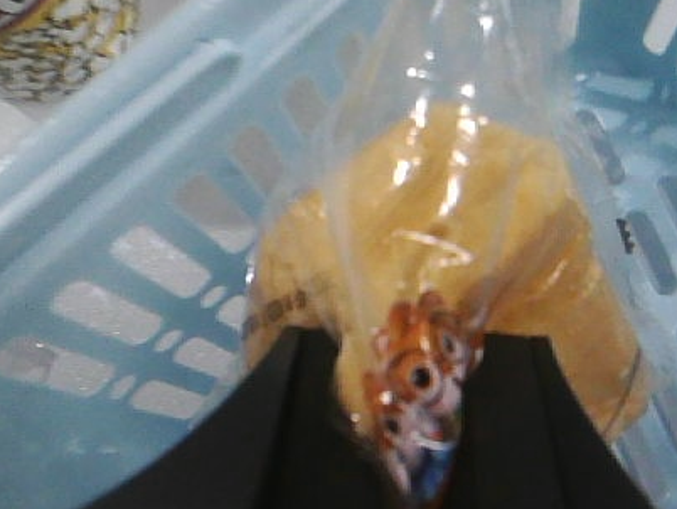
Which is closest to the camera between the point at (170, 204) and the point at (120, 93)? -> point at (120, 93)
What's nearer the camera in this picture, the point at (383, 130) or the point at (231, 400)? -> point at (231, 400)
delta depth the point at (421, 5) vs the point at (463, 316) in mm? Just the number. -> 52
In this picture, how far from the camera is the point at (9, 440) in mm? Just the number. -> 223
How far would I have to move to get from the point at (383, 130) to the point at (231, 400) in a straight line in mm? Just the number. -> 57
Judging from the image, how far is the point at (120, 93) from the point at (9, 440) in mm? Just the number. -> 97
